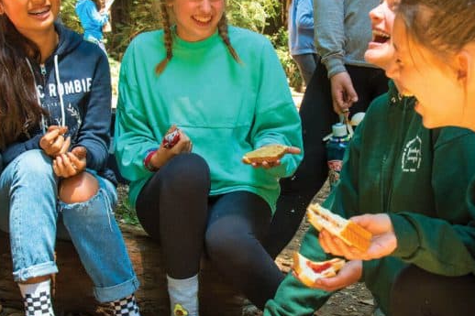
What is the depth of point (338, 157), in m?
3.398
